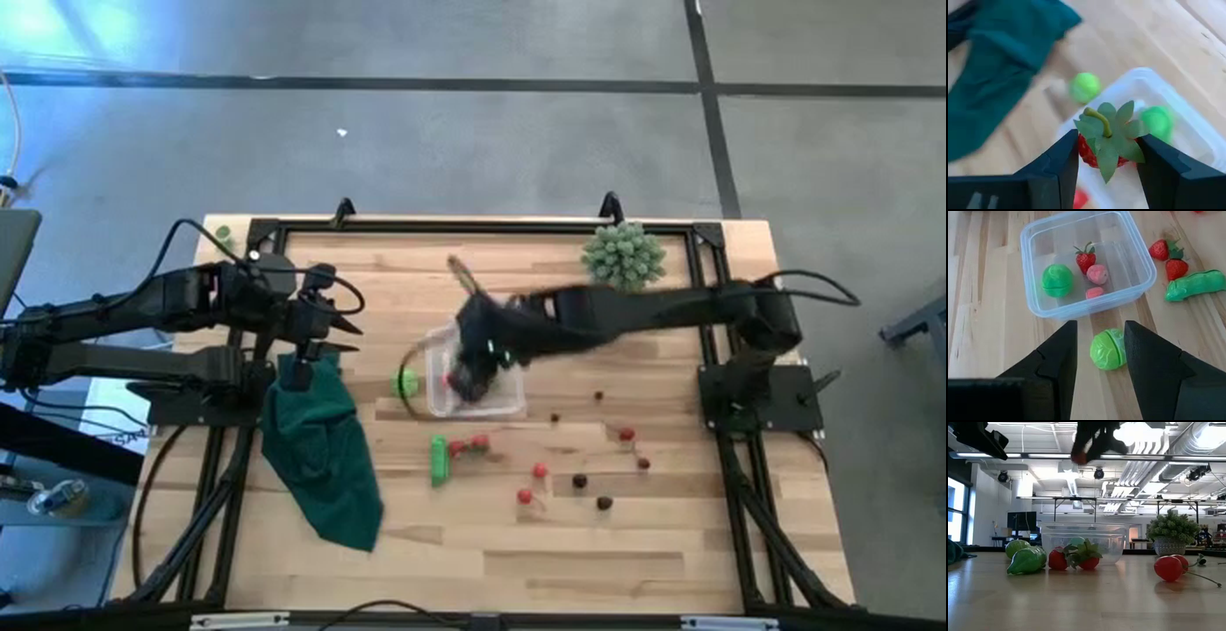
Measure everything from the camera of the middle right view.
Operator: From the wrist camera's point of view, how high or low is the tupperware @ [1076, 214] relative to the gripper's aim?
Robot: 1.7 inches up.
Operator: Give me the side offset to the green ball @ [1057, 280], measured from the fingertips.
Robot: 2.0 inches to the left.
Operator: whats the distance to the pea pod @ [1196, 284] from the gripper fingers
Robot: Approximately 10.2 inches.
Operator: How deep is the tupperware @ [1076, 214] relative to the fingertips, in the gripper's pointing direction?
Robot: Approximately 11.9 inches.
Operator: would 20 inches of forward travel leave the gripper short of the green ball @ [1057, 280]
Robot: No.
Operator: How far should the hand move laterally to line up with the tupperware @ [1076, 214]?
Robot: 1.0 inches to the left.
